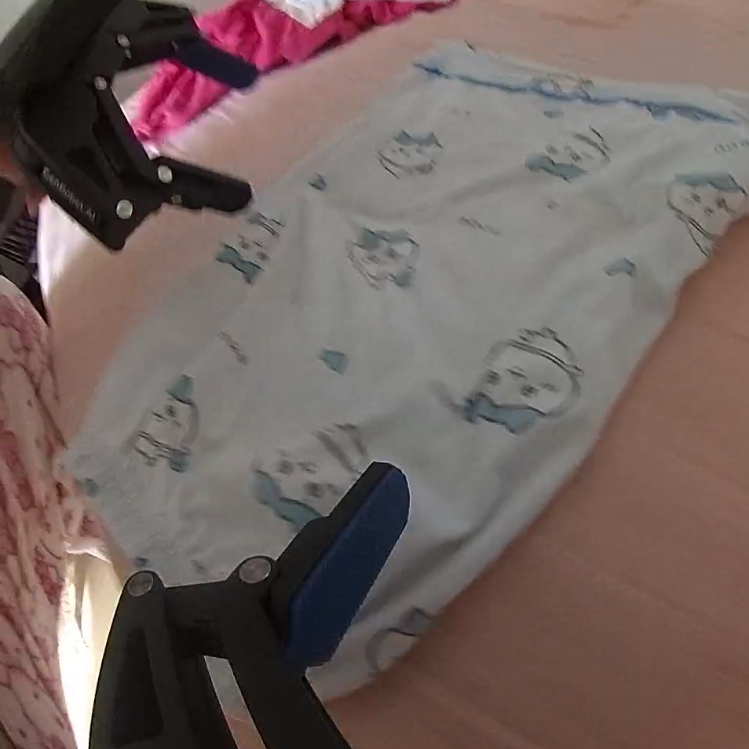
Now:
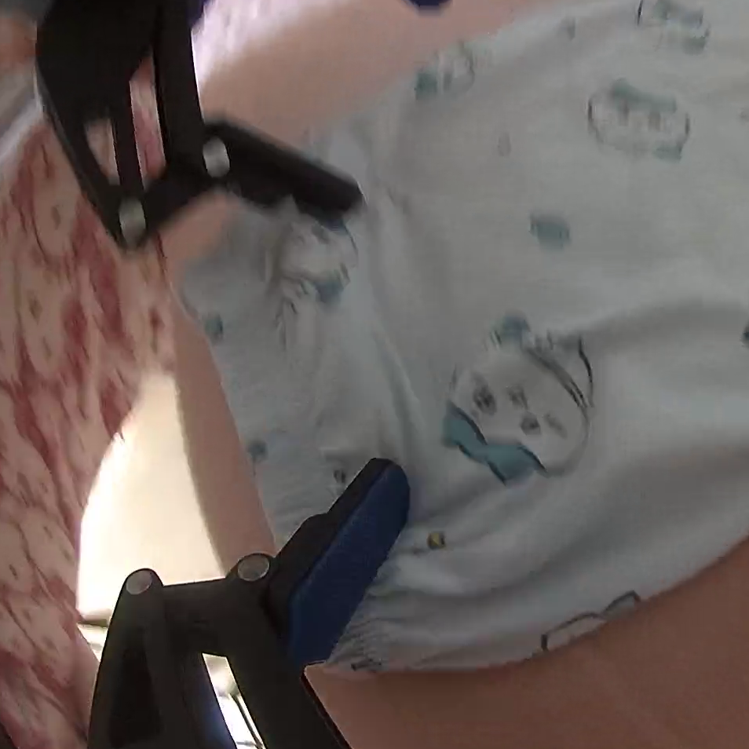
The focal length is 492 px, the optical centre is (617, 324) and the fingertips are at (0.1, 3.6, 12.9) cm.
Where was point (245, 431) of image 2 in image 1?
[130, 552]
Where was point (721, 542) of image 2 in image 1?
[483, 561]
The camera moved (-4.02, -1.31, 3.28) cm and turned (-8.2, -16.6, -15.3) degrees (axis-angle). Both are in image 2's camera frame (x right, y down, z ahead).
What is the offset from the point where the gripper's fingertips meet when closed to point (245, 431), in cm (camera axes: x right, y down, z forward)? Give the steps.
Match in image 1: (130, 552)
Lens distortion: too large to triangulate
Depth ≈ 12.6 cm
Right of the camera ≈ -12.4 cm
Down from the camera ≈ 3.6 cm
From the fingertips = (right, down, depth) − fingertips = (-12.4, 3.6, 12.6) − (0.1, 3.6, 12.9) = (-12.5, 0.0, -0.3) cm
Between the fingers? no
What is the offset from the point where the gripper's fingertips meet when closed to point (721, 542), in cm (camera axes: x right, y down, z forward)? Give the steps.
Match in image 1: (483, 561)
Lens distortion: too large to triangulate
Depth ≈ 11.2 cm
Right of the camera ≈ 2.6 cm
Down from the camera ≈ 5.4 cm
From the fingertips = (right, down, depth) − fingertips = (2.6, 5.4, 11.2) − (0.1, 3.6, 12.9) = (2.5, 1.8, -1.7) cm
Between the fingers? maybe
